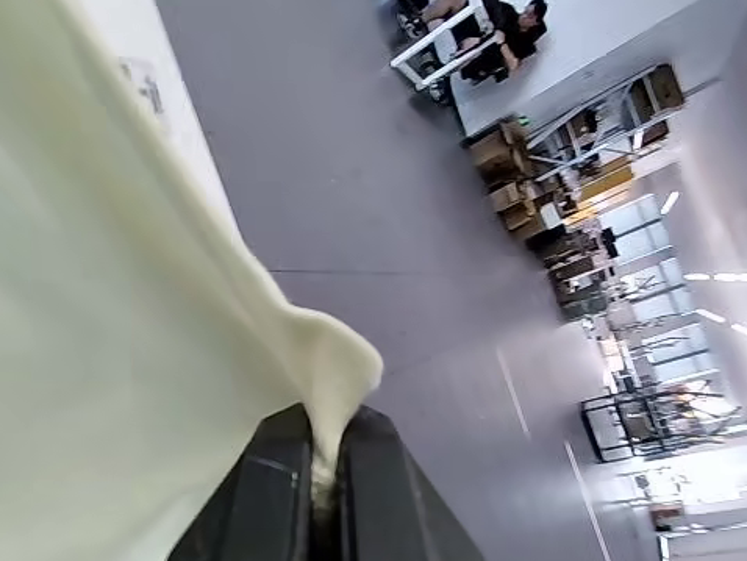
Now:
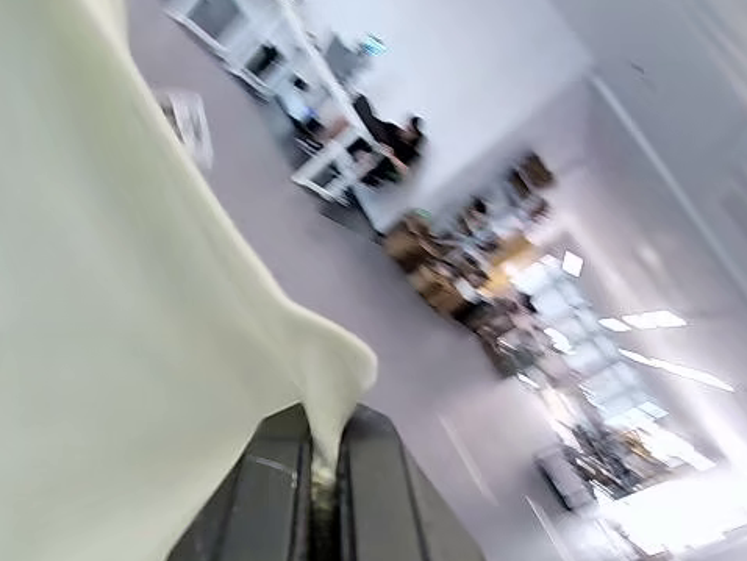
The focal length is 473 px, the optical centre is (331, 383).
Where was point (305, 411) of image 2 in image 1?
on the gripper
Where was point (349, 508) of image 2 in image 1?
on the gripper
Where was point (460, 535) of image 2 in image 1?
on the gripper
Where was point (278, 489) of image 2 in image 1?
on the gripper
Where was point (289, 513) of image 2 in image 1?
on the gripper
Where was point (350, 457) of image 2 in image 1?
on the gripper
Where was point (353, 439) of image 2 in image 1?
on the gripper
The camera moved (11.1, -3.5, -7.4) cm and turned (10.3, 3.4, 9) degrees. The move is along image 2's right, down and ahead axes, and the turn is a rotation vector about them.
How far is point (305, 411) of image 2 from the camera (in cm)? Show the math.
Same point in image 1: it moves with the camera, so can't triangulate
Depth ≈ 8.0 cm
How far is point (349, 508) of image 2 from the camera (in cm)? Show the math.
Same point in image 1: it moves with the camera, so can't triangulate
Depth ≈ 6.5 cm
